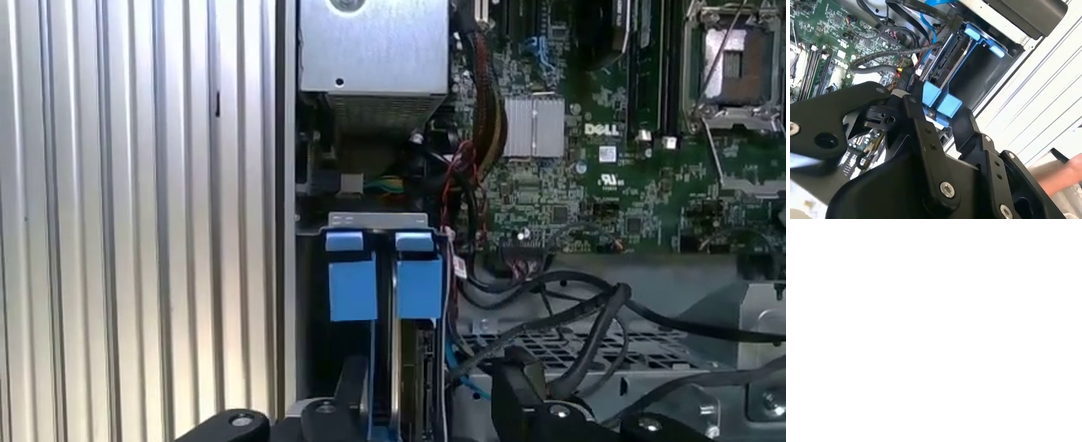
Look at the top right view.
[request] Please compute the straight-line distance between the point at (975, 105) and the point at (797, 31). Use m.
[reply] Approx. 0.34 meters.
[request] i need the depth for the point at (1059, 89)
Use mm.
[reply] Approx. 359 millimeters.
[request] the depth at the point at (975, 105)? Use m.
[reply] Approx. 0.22 meters.
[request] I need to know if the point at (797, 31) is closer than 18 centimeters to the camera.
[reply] Nope.
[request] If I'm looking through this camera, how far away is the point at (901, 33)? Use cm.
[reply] Approx. 31 centimeters.
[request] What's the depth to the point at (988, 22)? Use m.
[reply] Approx. 0.16 meters.
